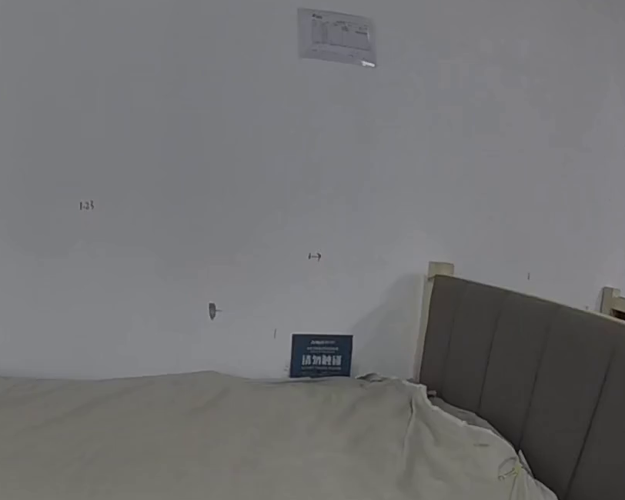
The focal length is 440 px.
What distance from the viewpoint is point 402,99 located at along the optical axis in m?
1.25

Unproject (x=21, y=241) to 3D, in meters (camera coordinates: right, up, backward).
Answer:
(-0.764, 0.060, -0.999)

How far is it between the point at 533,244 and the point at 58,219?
144.4cm

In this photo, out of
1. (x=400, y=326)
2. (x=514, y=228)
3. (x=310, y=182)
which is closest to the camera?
(x=310, y=182)

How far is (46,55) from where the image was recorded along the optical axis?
1.00 metres

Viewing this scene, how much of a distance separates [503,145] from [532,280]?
43.8cm

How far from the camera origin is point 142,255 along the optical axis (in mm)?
1084

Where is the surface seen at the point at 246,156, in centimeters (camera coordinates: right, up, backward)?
(-16.4, 25.0, -114.8)

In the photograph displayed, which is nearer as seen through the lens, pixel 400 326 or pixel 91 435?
pixel 91 435

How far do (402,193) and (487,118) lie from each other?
407 mm

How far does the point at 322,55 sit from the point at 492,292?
76.4 cm

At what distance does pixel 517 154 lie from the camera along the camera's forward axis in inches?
53.37

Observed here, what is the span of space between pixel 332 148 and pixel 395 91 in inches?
10.64

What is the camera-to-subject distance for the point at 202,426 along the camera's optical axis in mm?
775

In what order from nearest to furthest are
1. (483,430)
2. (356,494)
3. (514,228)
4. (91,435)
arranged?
(356,494)
(91,435)
(483,430)
(514,228)

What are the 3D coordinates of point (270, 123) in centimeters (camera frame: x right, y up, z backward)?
(-9.9, 34.2, -116.1)

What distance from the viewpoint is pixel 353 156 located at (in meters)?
1.22

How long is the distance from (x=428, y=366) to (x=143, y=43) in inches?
44.99

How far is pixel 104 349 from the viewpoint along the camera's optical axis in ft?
3.48

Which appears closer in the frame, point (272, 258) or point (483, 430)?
point (483, 430)

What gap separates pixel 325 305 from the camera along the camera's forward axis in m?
1.21

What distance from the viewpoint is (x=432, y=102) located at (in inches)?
50.23

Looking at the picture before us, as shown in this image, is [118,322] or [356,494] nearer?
[356,494]
